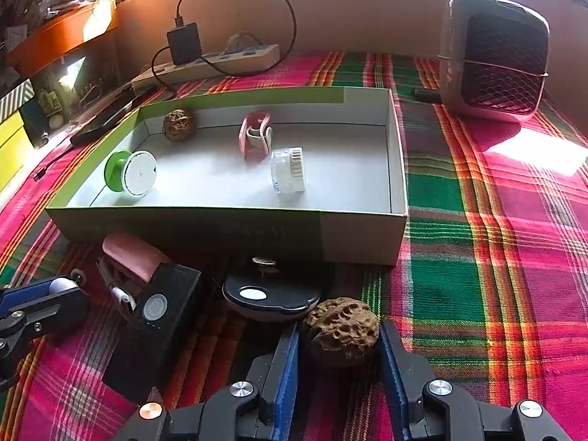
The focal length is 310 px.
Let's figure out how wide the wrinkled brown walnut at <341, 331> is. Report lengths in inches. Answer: approximately 1.1 inches
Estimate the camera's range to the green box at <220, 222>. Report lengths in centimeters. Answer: approximately 13.7 centimeters
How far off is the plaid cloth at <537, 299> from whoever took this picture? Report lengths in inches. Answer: approximately 5.4 inches
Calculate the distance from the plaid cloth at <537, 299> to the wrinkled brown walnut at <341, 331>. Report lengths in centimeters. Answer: approximately 11.0 centimeters
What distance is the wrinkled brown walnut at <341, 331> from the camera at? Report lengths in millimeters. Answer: approximately 108 millimeters
